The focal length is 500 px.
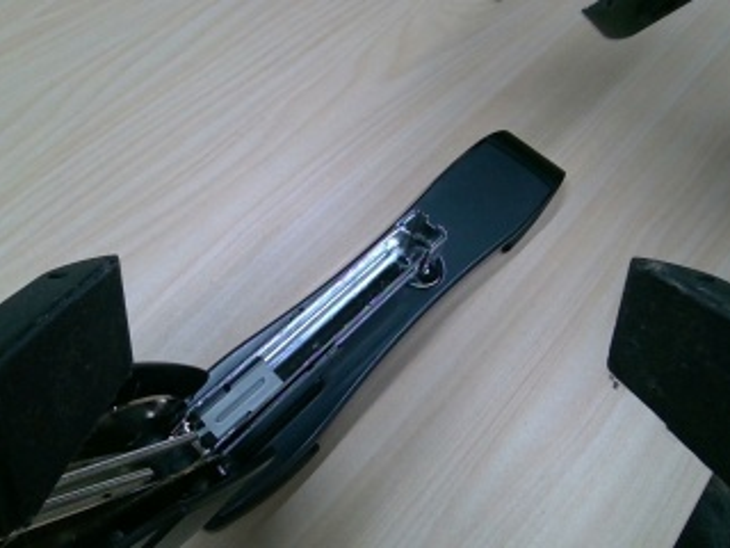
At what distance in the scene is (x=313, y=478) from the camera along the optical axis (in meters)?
0.196

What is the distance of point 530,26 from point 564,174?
132 millimetres

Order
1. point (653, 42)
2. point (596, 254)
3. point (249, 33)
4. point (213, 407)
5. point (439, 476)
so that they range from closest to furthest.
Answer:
point (213, 407) → point (439, 476) → point (596, 254) → point (249, 33) → point (653, 42)

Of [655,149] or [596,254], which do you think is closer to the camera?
[596,254]

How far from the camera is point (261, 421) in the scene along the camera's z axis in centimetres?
16.6

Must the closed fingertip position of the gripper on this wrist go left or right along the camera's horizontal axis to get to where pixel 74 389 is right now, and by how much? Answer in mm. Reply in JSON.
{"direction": "left", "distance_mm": 47}

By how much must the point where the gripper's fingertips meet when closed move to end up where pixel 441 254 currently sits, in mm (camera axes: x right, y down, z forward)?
(32, -11, 118)

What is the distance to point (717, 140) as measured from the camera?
0.995 ft

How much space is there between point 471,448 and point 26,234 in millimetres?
229

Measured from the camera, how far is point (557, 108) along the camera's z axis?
30.1 centimetres

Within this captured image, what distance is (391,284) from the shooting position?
0.197 m

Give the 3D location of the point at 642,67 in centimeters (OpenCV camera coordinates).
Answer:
(17.7, -13.2, 32.6)

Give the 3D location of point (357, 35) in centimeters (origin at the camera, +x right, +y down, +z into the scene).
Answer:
(-0.5, -15.1, 31.4)

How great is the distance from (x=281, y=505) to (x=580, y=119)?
0.264 m

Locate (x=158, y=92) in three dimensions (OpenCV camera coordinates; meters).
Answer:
(-0.119, -0.105, 0.278)

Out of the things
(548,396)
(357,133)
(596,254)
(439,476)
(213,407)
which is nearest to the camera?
(213,407)

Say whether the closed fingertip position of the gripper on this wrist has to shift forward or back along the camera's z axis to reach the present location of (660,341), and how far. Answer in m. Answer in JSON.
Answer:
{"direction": "back", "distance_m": 0.027}

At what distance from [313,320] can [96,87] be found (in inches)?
8.09

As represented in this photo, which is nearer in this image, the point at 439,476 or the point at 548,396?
the point at 439,476

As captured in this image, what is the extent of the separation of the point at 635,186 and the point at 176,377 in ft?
0.844

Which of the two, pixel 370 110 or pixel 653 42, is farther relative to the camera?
pixel 653 42

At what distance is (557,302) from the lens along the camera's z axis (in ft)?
0.798

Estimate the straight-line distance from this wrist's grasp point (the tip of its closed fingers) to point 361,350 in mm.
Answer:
99

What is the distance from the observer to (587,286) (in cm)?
24.9

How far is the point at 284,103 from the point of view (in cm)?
28.3

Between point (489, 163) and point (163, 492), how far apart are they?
8.21 inches

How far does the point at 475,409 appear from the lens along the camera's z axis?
216 millimetres
